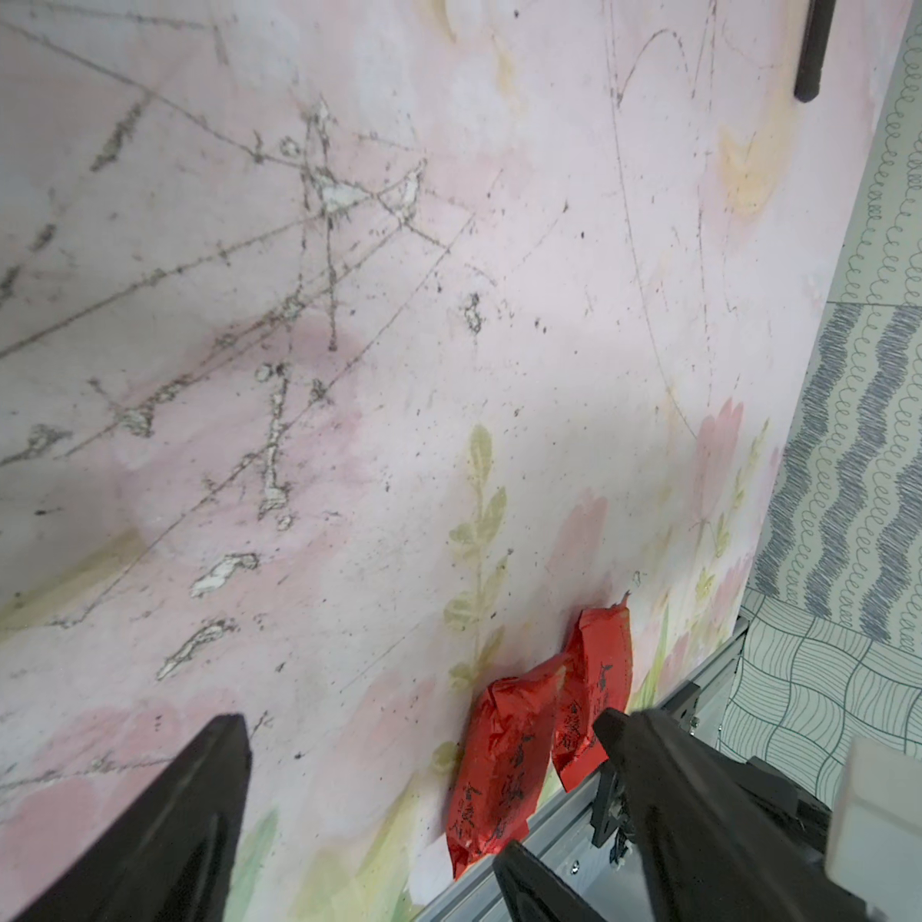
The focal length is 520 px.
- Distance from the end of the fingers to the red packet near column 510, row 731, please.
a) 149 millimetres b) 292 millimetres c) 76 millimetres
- a)
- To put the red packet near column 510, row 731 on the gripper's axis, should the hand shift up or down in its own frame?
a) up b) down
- b)
